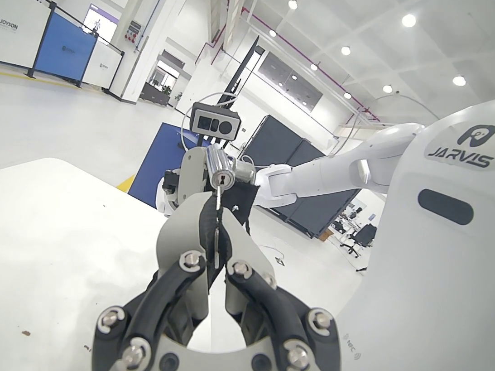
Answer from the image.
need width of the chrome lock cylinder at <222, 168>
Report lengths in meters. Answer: 0.018
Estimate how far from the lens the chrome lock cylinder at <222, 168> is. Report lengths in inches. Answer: 6.5
